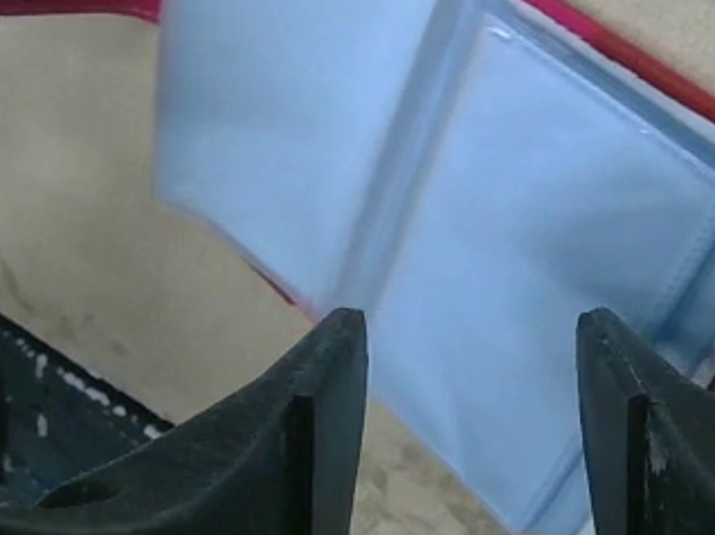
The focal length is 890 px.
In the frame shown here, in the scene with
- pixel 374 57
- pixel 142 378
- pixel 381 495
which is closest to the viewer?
pixel 374 57

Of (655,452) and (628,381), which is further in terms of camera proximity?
(628,381)

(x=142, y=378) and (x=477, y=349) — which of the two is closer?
(x=477, y=349)

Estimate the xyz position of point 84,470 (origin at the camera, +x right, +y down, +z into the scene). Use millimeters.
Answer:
(-104, 78, 359)

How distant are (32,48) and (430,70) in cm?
17.4

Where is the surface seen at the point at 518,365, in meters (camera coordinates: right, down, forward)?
(0.032, 0.019, 0.173)

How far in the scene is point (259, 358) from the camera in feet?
0.841

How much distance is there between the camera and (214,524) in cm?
6.7

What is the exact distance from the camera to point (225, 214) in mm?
224

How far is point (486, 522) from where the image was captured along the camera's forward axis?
0.210 meters

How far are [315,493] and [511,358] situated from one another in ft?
0.270

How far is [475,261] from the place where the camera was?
0.571ft

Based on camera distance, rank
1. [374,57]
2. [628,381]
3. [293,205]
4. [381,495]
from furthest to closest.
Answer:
[381,495] → [293,205] → [374,57] → [628,381]

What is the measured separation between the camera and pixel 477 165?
0.165 m

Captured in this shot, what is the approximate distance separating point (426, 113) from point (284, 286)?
0.068 meters

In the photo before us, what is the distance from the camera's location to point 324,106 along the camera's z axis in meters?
0.188

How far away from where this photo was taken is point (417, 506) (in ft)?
0.746

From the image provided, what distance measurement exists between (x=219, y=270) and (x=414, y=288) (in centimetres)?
8.5

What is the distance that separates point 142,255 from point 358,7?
0.138m

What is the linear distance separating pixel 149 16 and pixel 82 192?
0.089m

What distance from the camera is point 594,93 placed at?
0.466 feet

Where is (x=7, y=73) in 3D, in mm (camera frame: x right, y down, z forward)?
(-115, -65, 309)

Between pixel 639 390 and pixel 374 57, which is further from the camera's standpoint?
pixel 374 57
